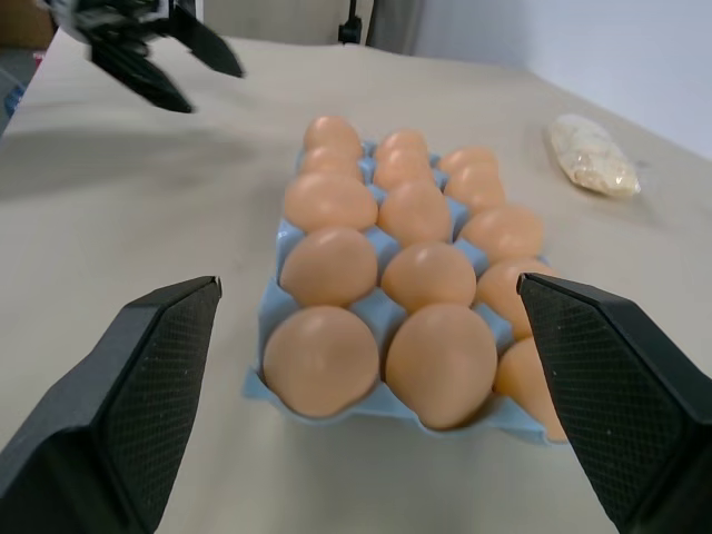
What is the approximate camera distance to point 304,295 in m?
0.168

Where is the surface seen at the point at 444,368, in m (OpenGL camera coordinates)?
(0.032, -0.034, -0.146)

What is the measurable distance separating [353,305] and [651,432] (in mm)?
118

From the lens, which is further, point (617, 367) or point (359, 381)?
point (359, 381)

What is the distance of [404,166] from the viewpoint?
0.259 metres

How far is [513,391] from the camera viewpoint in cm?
15.2

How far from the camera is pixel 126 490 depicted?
0.197ft

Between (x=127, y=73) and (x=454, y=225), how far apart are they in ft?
0.748

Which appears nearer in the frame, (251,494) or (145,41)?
(251,494)

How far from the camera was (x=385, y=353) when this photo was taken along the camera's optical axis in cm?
16.4

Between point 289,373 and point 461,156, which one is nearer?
point 289,373

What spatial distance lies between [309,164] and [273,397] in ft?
0.499

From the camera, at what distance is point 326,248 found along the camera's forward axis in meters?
0.172

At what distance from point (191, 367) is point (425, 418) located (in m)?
0.090

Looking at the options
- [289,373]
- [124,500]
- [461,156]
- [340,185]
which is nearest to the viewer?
[124,500]

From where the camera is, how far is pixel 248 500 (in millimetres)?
157

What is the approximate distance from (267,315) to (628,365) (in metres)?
0.123

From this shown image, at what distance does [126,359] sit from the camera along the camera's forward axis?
6.3cm

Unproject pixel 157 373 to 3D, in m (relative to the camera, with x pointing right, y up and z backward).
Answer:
(-0.030, -0.017, -0.069)

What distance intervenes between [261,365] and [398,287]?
6.2cm

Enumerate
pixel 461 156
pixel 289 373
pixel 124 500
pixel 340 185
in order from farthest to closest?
pixel 461 156, pixel 340 185, pixel 289 373, pixel 124 500

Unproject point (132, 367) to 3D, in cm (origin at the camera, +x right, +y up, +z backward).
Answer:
(-3.1, -1.5, -6.3)

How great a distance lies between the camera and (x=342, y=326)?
0.147 metres
